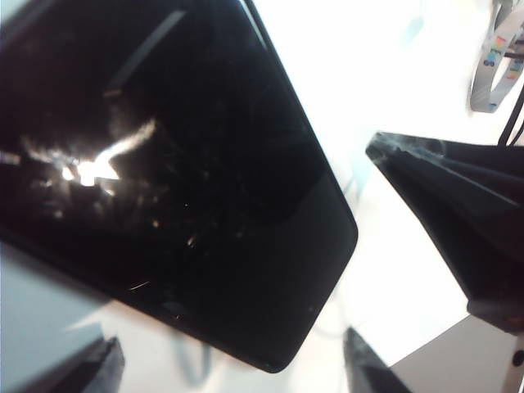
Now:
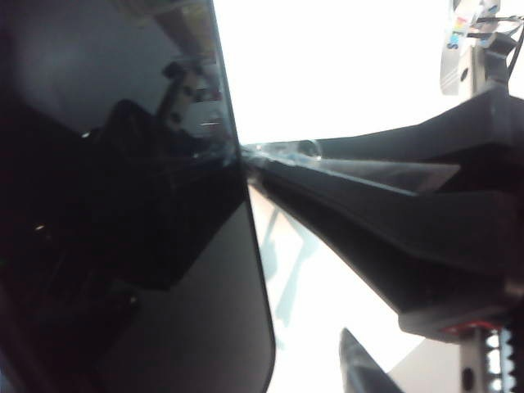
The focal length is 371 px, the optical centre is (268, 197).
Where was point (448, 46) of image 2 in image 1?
[484, 62]
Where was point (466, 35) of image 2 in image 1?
[503, 54]
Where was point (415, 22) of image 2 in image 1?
[456, 35]
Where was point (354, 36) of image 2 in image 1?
[402, 38]
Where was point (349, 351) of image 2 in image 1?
on the gripper
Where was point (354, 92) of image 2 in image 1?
[394, 91]
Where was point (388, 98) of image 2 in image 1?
[422, 103]
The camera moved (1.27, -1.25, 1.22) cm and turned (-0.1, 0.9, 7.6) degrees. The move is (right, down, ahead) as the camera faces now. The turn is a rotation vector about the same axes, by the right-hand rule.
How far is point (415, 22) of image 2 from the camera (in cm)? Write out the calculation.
Match in image 1: (456, 35)
Lens distortion: small
Without the rotation = (456, 35) rotated by (0.1, -0.9, -7.6) degrees = (426, 13)
Shift in x = 426 - 415 = 11 px
Pixels from centre = 426 - 268 = 158 px
Depth = (focal length * move right - pixels from centre * move ahead) / shift = (371 * 1.27 - 158 * 1.22) / 11 = (471.17 - 192.76) / 11 = 278.41 / 11 = 25.3 cm
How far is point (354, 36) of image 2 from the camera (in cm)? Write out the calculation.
Match in image 1: (402, 38)
Lens distortion: small
Without the rotation = (402, 38) rotated by (0.1, -0.9, -7.6) degrees = (373, 22)
Shift in x = 373 - 354 = 19 px
Pixels from centre = 373 - 268 = 105 px
Depth = (focal length * move right - pixels from centre * move ahead) / shift = (371 * 1.27 - 105 * 1.22) / 19 = (471.17 - 128.1) / 19 = 343.07 / 19 = 18.1 cm
